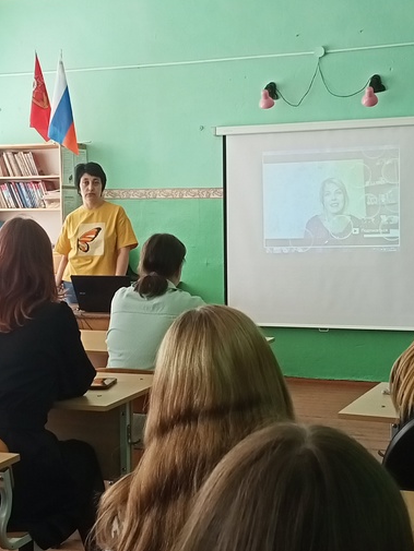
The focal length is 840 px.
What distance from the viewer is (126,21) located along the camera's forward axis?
6874mm

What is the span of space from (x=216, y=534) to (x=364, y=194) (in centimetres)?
574

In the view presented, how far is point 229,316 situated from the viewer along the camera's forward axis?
1533mm

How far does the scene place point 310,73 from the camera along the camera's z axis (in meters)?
6.35

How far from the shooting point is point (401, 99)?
20.1 feet

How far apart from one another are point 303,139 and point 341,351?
166cm

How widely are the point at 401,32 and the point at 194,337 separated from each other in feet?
17.0

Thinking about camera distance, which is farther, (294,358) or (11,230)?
(294,358)

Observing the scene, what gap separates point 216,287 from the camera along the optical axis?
22.3 ft

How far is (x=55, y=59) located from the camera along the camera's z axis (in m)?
7.10

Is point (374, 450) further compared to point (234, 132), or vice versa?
point (234, 132)

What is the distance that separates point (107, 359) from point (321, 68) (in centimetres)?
330

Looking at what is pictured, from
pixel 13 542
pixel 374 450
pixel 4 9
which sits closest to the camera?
pixel 13 542

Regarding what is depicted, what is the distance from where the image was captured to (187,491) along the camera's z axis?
1.39 metres

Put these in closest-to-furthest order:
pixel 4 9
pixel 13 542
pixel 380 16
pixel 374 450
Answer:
pixel 13 542
pixel 374 450
pixel 380 16
pixel 4 9

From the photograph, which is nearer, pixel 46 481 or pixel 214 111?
pixel 46 481

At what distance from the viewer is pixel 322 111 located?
635 cm

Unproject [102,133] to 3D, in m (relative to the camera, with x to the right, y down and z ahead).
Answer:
(-0.88, -1.19, 6.98)

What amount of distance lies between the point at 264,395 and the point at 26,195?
5.89 metres

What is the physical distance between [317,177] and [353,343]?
1300mm

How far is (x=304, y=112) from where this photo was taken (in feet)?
21.0

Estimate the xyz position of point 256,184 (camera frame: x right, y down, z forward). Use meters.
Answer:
(0.39, -0.71, 6.57)

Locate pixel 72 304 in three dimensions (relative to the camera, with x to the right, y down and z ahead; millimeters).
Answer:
(-914, 200, 5679)
